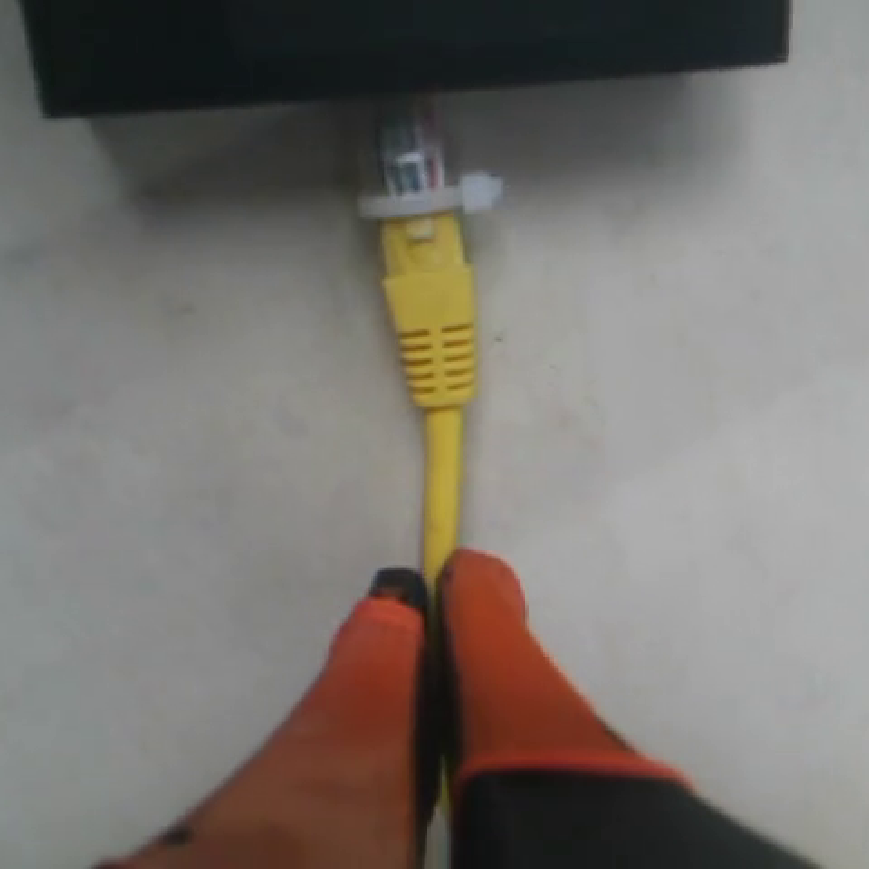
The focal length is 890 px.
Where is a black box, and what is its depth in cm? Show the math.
Pixel: (107, 55)
Endpoints: (33, 57), (783, 57)
Size in the image = 783 - 33 = 750 px
Real size ≈ 8.2 cm
Distance from the camera = focal length × real size / size in the image = 890 × 8.2 / 750 = 9.7 cm
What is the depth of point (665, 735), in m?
0.16
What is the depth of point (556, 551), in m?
0.14
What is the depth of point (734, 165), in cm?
13.1
